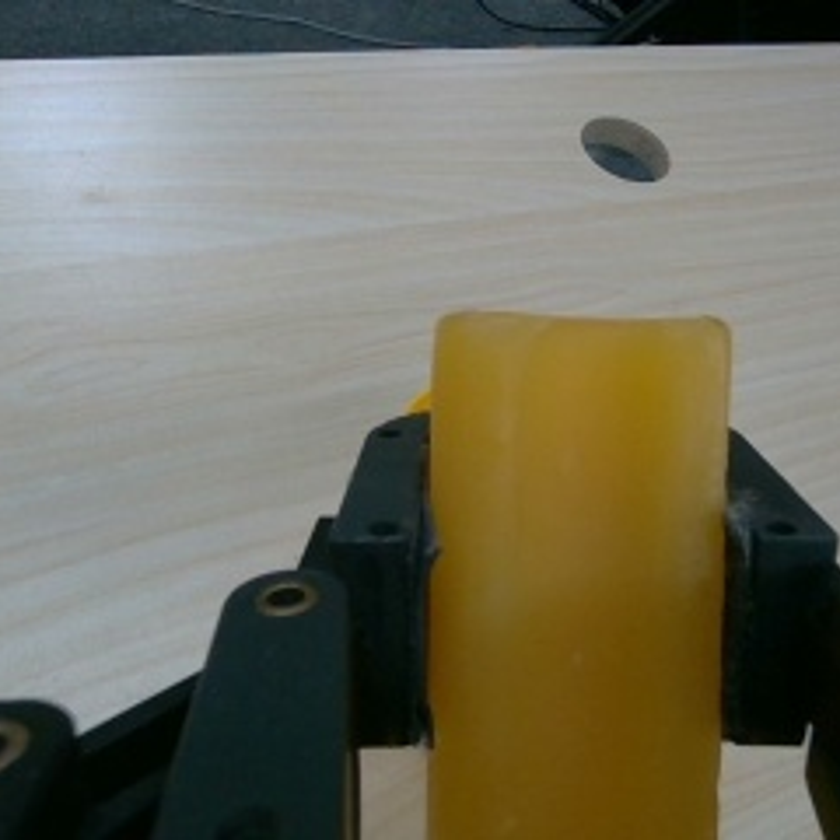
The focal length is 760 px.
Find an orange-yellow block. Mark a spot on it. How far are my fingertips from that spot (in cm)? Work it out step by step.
Where the fingertips would meet: at (551, 470), depth ≈ 11.4 cm
Orange-yellow block: at (582, 404), depth ≈ 7.4 cm
Forward = object depth − fingertip depth = 7.4 − 11.4 = -4.0 cm
Right of the fingertips ≈ 0.0 cm
Down from the fingertips ≈ -0.9 cm
Distance = √(forward² + right² + down²) = √((-4.0)² + 0.0² + (-0.9)²) = 4.1 cm
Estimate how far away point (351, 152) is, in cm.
32.9
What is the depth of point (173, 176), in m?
0.30
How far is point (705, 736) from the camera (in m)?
0.08
